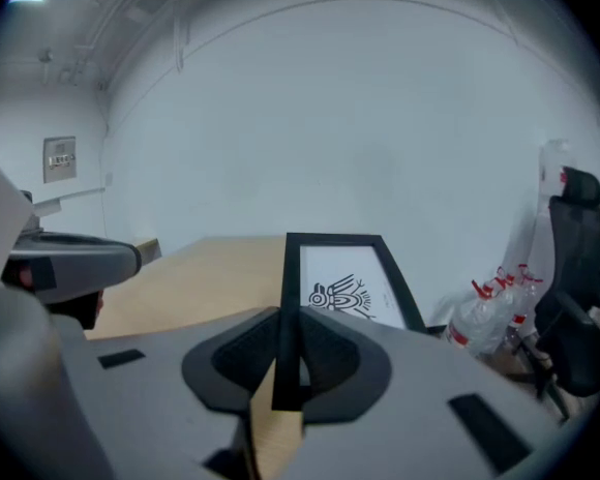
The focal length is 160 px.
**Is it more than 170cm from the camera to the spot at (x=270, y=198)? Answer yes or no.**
No

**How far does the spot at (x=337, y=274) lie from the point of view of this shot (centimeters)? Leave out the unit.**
13.6

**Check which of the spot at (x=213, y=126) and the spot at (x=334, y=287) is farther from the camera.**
spot at (x=213, y=126)

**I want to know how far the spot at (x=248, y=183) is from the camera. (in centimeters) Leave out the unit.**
71.4

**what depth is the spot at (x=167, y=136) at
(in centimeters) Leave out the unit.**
71.4

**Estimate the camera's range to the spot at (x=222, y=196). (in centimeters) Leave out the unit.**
76.7

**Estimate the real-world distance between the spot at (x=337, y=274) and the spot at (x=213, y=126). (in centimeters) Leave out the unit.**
94.7

